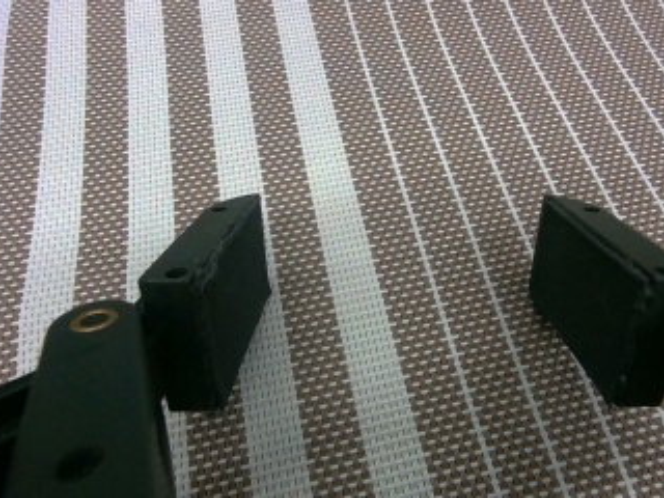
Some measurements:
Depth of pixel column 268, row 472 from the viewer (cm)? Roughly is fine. about 10 cm
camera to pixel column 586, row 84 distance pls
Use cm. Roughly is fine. about 14 cm
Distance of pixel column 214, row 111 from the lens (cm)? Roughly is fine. about 14 cm
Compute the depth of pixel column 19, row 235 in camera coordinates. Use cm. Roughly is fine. about 12 cm
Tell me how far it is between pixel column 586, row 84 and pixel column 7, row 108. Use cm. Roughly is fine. about 18 cm
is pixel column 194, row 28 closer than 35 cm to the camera yes
